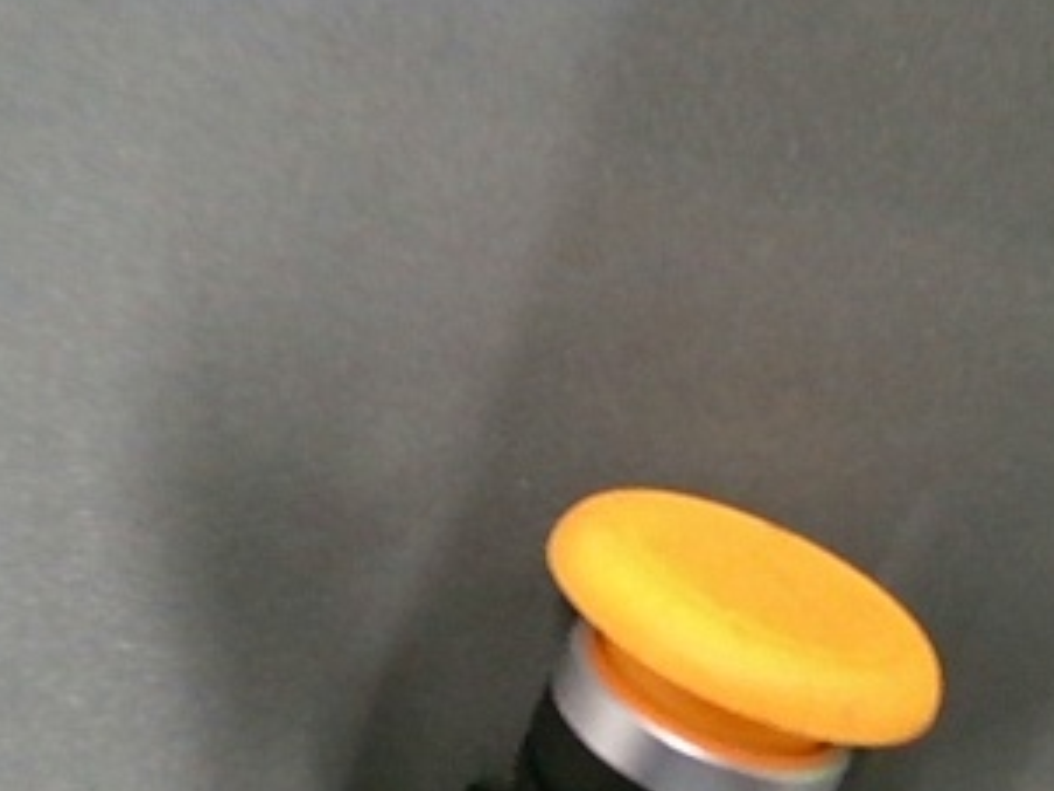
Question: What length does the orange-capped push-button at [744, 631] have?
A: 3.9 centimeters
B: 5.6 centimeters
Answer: A

